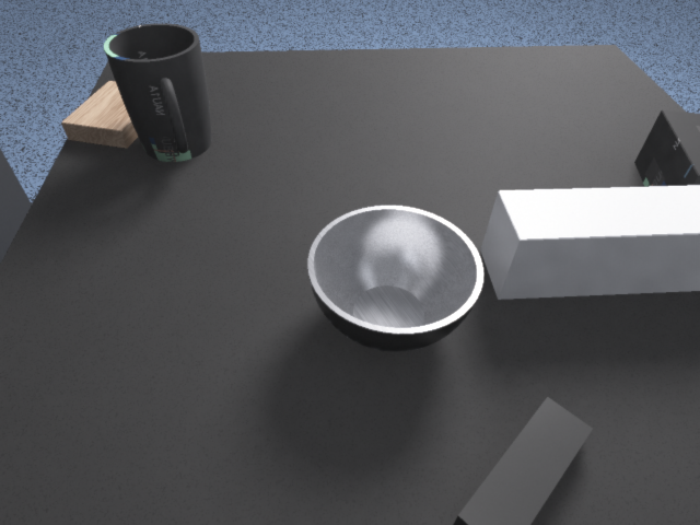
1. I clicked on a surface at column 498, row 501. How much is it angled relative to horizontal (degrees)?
0
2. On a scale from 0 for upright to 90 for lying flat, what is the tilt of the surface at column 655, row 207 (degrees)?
90
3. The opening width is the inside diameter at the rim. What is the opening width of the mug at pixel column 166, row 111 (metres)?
0.073
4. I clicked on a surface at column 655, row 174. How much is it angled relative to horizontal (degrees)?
90
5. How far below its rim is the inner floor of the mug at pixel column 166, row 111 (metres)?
0.102
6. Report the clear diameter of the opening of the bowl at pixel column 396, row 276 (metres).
0.107
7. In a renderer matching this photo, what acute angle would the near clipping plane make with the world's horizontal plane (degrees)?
44
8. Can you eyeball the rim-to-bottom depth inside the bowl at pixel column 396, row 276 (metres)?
0.054
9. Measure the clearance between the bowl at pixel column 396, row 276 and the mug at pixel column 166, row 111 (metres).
0.179
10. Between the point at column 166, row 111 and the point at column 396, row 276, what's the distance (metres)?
0.257
